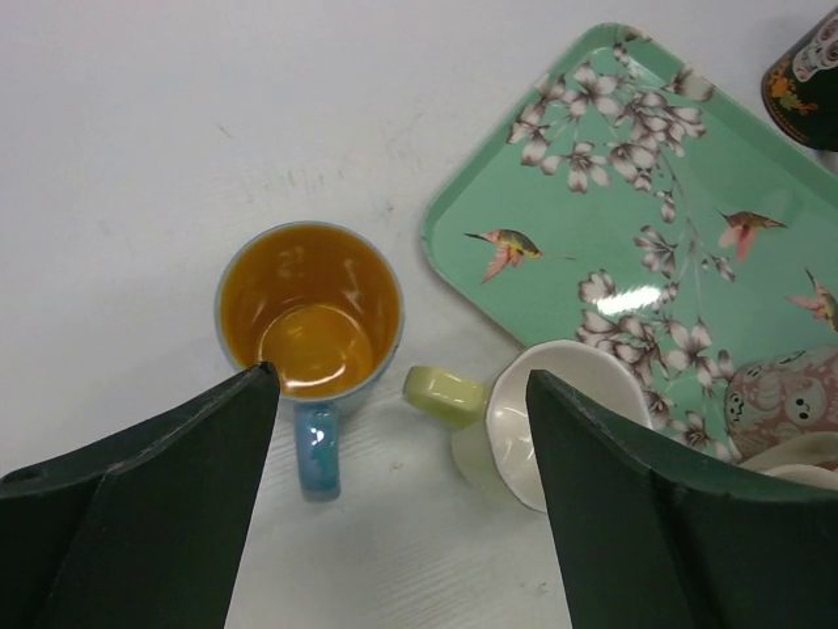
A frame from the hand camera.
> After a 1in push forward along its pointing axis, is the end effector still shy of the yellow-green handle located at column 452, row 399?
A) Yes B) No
A)
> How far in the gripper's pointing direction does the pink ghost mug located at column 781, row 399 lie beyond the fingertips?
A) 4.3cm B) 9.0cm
B)
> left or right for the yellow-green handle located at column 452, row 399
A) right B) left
A)
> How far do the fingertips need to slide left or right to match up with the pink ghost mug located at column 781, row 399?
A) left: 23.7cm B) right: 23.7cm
B)
